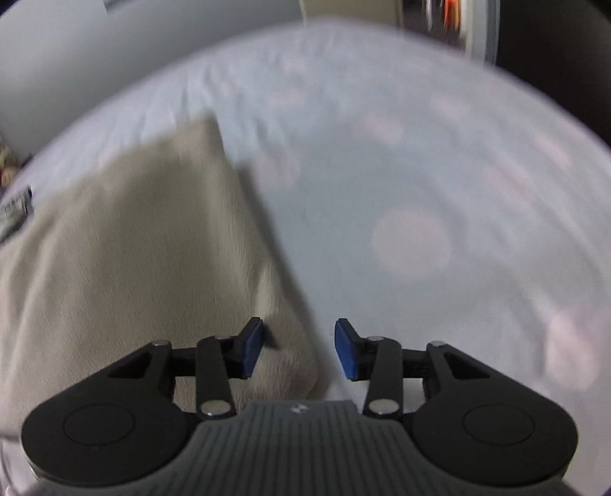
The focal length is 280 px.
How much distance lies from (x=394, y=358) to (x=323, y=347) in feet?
0.355

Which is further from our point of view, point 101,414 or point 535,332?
point 535,332

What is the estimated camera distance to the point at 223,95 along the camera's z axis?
1.541ft

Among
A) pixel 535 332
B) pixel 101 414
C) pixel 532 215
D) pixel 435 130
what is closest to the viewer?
pixel 101 414

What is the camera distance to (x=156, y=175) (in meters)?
0.216

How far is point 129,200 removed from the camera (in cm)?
20.2

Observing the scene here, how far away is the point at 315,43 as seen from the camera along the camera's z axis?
1.971 feet

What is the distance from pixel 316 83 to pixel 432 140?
9.62 inches

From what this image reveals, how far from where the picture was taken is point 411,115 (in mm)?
321

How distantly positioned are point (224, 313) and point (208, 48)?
1827 mm

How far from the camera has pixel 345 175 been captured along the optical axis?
276 mm

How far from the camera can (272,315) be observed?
13.9cm

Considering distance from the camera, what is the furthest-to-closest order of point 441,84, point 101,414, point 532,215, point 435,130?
point 441,84, point 435,130, point 532,215, point 101,414

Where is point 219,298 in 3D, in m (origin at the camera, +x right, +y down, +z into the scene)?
(-0.047, 0.023, 0.153)

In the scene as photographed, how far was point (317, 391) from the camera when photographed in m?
0.166

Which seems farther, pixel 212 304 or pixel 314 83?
pixel 314 83

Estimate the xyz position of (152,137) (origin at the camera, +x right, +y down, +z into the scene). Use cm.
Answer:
(-27.6, -22.0, 43.6)

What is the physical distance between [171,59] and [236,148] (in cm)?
159.9

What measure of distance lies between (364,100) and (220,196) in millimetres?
279

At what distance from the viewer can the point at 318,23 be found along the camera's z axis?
816 millimetres

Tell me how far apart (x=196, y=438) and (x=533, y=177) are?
35.3cm

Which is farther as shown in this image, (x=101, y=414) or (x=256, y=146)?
(x=256, y=146)

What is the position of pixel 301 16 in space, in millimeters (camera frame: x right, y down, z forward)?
(-8, -1498, 1292)
